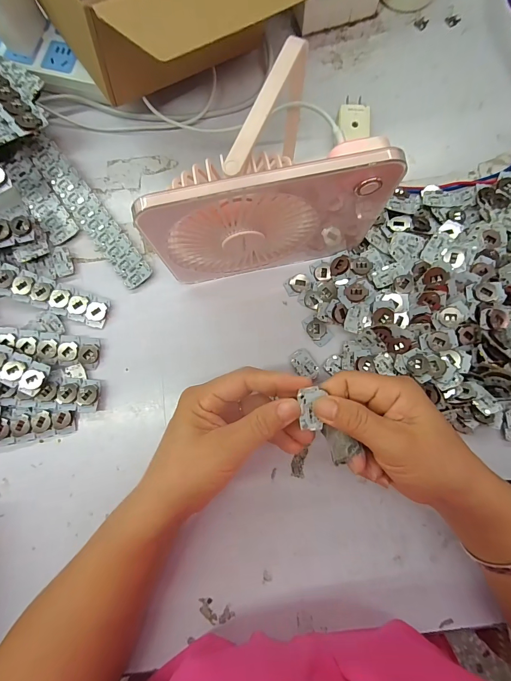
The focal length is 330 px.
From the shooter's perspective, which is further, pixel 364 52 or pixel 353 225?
pixel 364 52

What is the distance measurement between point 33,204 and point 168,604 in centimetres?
40.1

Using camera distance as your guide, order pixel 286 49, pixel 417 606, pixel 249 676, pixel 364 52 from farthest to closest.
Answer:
pixel 364 52 > pixel 417 606 > pixel 286 49 > pixel 249 676

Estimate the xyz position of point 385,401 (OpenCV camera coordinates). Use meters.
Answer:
(0.090, 0.043, 0.228)

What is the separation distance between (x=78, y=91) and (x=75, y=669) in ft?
1.646

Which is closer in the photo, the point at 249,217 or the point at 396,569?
the point at 249,217

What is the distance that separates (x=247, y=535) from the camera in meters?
0.293

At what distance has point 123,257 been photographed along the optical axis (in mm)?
326

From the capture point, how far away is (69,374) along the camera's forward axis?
308 millimetres

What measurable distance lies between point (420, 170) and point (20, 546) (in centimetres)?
52.6

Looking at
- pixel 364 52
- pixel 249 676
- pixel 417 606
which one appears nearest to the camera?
pixel 249 676

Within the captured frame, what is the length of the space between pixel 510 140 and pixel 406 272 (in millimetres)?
193

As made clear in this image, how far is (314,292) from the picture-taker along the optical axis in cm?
31.6

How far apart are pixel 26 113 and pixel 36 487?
1.116 feet

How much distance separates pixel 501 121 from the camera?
34.4cm

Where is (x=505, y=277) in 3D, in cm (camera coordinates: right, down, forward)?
(22.5, -5.7, 29.6)

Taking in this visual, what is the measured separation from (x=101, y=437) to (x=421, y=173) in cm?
41.3

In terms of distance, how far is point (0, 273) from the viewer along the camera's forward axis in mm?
310

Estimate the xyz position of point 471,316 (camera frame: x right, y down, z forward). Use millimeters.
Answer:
(190, -21, 289)

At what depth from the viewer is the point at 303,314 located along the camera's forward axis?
319 mm

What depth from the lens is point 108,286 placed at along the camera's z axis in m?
0.326

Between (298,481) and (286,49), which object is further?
(298,481)

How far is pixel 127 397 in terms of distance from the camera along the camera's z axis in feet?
1.023
